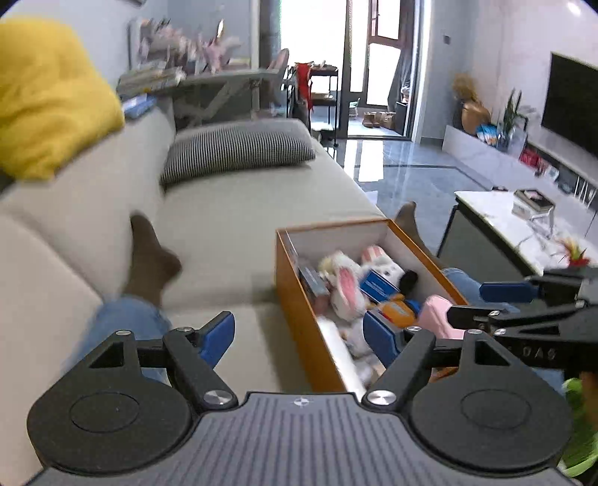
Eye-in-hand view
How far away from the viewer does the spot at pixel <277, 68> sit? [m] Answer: 1.30 meters.
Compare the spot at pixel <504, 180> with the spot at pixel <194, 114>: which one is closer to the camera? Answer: The spot at pixel <194, 114>.
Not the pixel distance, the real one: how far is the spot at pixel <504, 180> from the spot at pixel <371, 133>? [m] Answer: 1.61 meters.
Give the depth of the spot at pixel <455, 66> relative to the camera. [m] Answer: 2.10 meters.
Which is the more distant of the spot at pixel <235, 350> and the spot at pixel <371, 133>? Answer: The spot at pixel <371, 133>.
